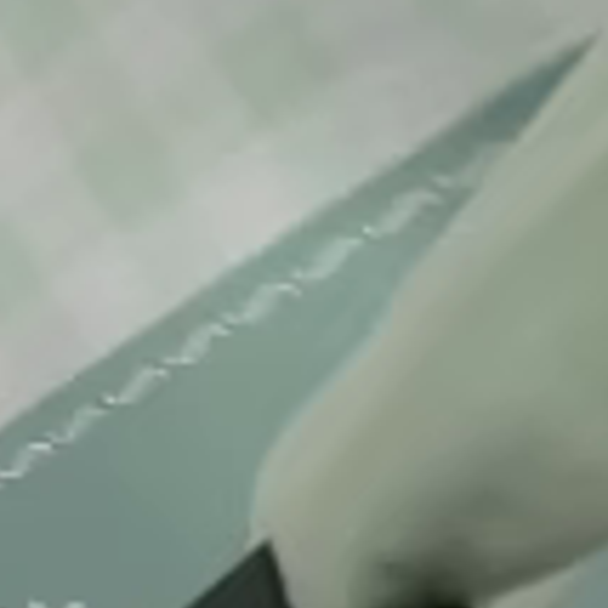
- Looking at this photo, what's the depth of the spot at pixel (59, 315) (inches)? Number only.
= 23.4
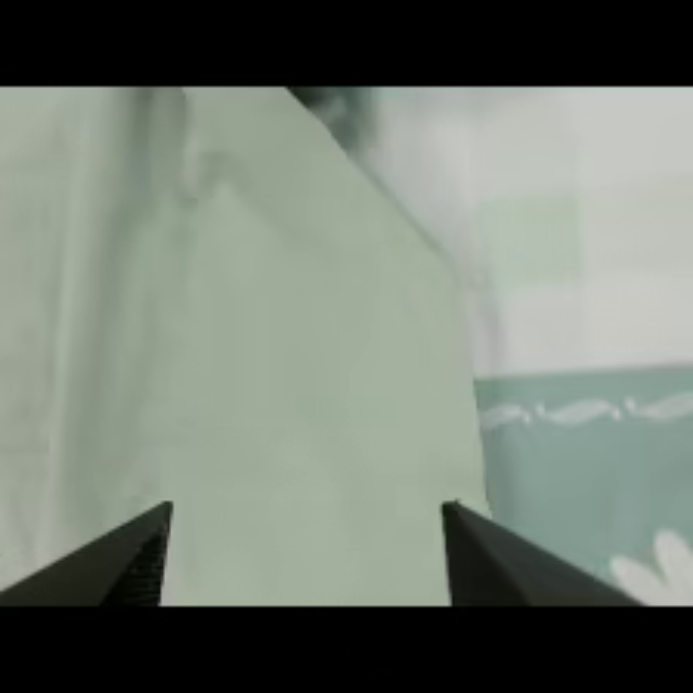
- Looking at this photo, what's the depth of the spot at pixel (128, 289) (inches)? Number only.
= 14.4
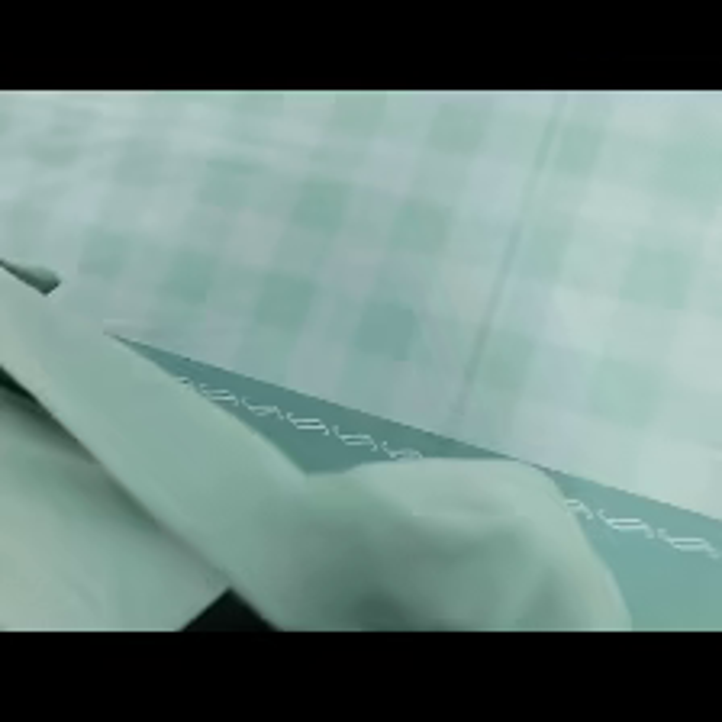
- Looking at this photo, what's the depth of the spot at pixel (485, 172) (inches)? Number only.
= 19.9
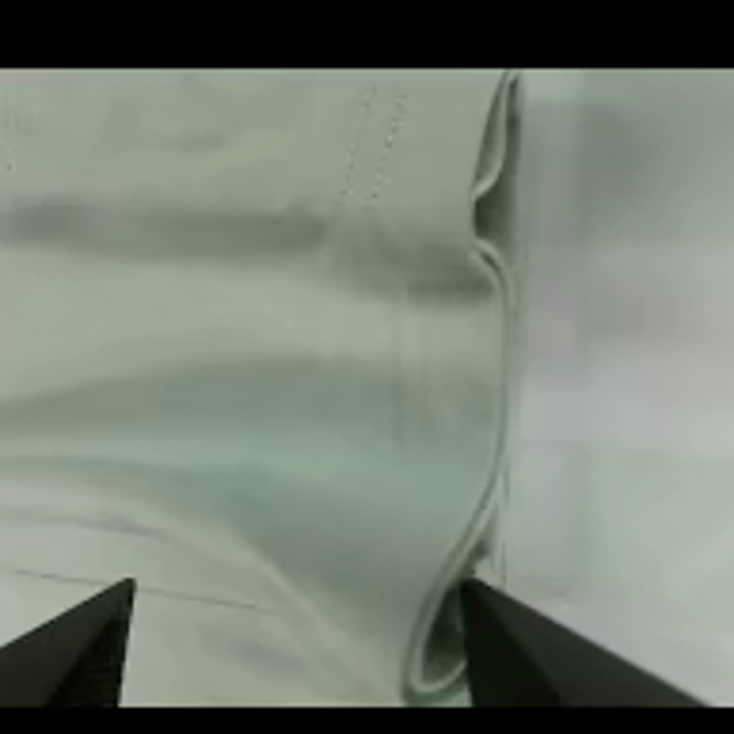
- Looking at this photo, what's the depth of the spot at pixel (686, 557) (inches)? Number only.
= 7.6
